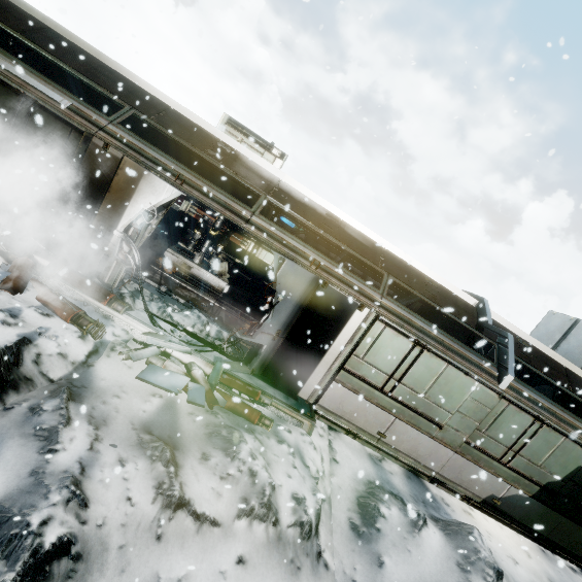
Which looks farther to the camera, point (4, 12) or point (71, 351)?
point (4, 12)

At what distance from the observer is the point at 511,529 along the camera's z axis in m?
8.57

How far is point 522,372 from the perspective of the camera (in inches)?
592

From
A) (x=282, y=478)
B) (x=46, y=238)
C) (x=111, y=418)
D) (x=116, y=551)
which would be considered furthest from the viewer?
(x=46, y=238)

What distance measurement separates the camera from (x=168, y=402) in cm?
556

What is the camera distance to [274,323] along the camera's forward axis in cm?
711

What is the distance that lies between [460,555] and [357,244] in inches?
283

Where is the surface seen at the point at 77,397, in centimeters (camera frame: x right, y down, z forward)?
(-302, 150, 448)

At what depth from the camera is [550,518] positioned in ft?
28.0

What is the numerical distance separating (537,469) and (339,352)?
5.86 meters

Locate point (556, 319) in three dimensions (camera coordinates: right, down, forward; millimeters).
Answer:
(12956, 1454, 16555)

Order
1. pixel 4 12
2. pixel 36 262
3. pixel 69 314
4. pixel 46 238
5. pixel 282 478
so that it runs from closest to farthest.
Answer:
pixel 282 478 < pixel 69 314 < pixel 36 262 < pixel 46 238 < pixel 4 12

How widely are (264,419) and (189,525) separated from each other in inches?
94.6

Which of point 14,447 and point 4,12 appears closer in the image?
point 14,447

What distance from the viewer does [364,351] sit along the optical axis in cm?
758

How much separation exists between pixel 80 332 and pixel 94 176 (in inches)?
136

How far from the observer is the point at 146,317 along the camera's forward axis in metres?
7.04

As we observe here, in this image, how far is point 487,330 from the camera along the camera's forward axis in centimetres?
967

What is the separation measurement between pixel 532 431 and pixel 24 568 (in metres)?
9.82

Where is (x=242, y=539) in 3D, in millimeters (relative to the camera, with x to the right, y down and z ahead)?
(-630, 3220, 4101)

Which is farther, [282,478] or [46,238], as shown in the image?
[46,238]

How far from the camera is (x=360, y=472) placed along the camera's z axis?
6980mm

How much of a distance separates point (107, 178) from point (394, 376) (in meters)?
7.69
